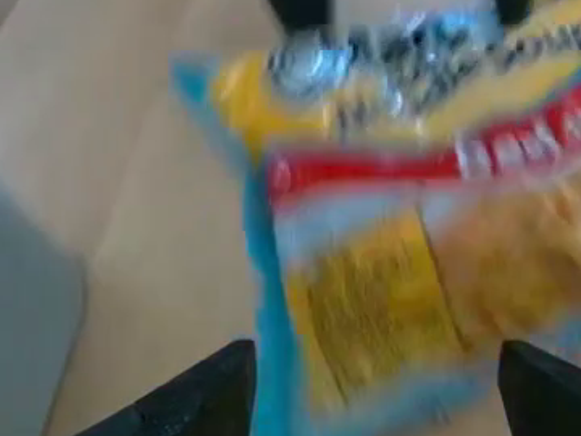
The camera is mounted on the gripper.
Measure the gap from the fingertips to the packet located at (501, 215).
~4.5 cm
